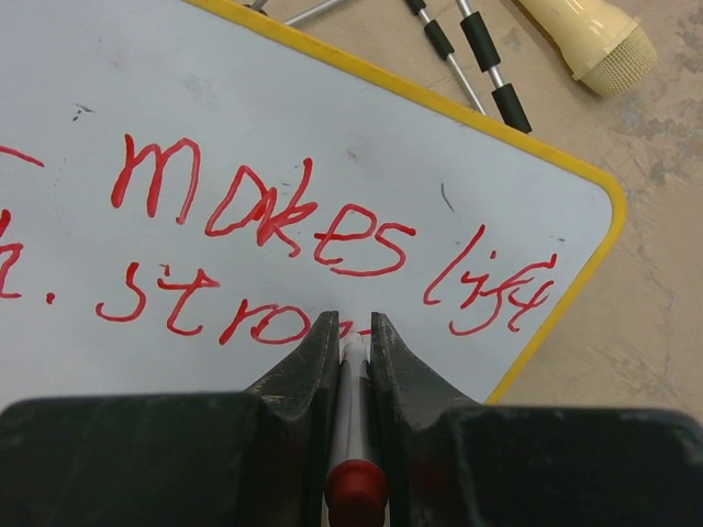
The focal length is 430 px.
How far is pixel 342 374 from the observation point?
0.12 metres

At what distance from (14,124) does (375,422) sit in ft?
0.51

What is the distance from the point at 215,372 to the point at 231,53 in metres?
0.14

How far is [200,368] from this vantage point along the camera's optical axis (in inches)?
7.86

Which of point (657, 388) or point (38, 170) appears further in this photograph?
point (657, 388)

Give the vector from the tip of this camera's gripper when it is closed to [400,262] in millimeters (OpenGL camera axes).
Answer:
(19, 21, -36)

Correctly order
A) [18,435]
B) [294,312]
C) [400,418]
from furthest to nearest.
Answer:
[294,312] > [400,418] > [18,435]

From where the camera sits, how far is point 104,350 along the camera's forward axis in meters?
0.19

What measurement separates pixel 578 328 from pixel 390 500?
0.966 ft

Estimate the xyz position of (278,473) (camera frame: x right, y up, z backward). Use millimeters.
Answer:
(-9, -23, -48)

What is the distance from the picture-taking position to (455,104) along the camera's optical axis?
154mm

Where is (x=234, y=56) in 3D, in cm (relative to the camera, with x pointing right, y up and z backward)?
(-4.1, 7.0, -14.1)

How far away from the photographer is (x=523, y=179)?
0.560ft

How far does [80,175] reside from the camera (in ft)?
0.51

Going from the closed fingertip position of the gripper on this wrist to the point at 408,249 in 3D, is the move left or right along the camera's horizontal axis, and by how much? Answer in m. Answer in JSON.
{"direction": "right", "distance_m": 0.022}

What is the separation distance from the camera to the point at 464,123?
0.517 feet

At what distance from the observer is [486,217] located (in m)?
0.18

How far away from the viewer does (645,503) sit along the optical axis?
3.0cm

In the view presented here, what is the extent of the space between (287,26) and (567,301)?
16.5cm

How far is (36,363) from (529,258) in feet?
0.73

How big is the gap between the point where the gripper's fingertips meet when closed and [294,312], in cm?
5.0

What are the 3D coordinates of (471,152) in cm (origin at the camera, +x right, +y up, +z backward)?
(4.2, 4.5, -16.3)

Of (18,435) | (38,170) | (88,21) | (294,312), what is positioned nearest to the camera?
(18,435)

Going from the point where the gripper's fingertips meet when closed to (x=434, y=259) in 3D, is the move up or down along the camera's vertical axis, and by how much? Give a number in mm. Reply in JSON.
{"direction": "up", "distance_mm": 22}

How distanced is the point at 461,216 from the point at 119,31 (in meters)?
0.14

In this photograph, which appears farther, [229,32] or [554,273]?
[554,273]
